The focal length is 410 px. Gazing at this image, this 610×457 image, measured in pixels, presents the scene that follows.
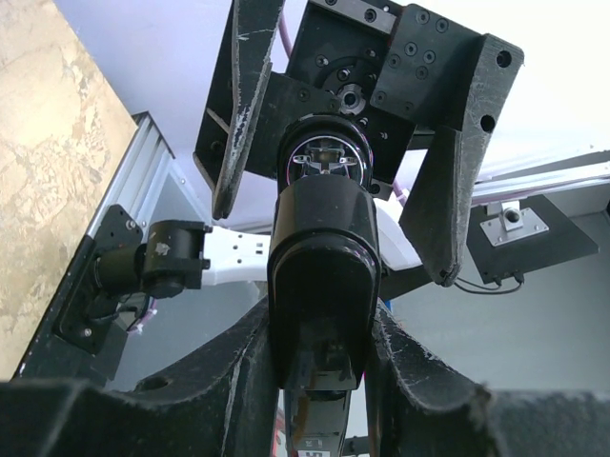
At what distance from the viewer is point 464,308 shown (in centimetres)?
308.9

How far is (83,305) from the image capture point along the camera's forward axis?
20.18 inches

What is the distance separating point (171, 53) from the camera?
648mm

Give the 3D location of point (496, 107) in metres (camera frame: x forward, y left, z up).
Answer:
(0.181, -0.088, 0.056)

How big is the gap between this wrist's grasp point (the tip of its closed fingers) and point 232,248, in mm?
383

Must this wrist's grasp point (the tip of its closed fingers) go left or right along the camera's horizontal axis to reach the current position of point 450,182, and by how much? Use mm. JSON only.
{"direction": "right", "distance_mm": 53}

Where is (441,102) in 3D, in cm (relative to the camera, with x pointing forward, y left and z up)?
(20.1, -6.9, 6.4)

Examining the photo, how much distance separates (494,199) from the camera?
0.816 meters

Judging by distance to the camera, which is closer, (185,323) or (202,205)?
(185,323)

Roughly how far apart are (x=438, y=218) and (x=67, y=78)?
57.5 cm

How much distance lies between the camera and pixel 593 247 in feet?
2.294

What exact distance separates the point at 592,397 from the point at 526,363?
10.398 ft

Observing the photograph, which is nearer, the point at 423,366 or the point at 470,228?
the point at 423,366

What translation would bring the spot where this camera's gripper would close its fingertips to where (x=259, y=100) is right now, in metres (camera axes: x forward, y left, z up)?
(0.011, 0.024, 0.075)

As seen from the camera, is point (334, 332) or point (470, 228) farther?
point (470, 228)

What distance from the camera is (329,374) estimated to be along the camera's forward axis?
0.113m

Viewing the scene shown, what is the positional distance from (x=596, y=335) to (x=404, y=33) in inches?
127.43

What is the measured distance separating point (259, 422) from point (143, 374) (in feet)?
1.916

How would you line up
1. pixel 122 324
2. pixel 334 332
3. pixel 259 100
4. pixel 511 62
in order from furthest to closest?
pixel 122 324
pixel 511 62
pixel 259 100
pixel 334 332

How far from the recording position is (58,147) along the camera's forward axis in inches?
20.95

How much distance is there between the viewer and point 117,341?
56.2 cm

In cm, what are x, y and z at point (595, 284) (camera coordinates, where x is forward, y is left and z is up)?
(285.7, -218.5, -42.0)

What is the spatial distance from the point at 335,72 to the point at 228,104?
58mm

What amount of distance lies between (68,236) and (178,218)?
9.98 inches

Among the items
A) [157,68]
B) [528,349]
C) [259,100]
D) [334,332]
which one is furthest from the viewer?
[528,349]

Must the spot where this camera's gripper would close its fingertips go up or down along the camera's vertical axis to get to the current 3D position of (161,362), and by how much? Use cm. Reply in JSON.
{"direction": "down", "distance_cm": 18.0}

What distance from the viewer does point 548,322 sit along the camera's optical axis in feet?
9.164
